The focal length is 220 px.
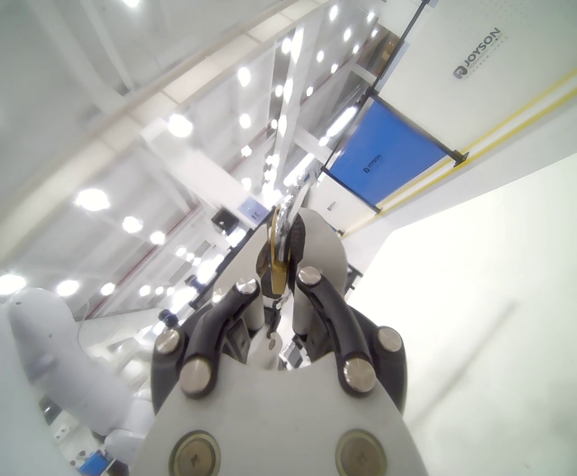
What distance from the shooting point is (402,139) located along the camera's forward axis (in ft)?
7.788

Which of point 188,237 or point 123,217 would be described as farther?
point 188,237

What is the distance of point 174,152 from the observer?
265.1 centimetres

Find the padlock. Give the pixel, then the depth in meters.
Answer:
(278, 253), 0.115 meters

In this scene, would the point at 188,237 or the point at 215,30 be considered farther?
the point at 188,237

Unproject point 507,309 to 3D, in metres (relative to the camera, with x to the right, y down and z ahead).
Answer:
(0.271, 0.096, 0.241)

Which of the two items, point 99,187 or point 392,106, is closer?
point 392,106

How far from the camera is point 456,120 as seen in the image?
1.885 m

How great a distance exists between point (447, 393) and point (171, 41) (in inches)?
131.27

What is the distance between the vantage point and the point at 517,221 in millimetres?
308

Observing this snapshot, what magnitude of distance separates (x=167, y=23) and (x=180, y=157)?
1412mm

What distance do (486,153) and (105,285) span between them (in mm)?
5506

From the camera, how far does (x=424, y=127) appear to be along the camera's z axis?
2.120 meters

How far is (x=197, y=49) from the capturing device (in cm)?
253.2

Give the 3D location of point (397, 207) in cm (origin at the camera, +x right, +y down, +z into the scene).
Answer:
(153.0, -30.4, 287.5)

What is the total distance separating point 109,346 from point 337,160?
5.433 meters

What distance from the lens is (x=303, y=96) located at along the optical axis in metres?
4.377

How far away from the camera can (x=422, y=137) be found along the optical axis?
7.254 feet
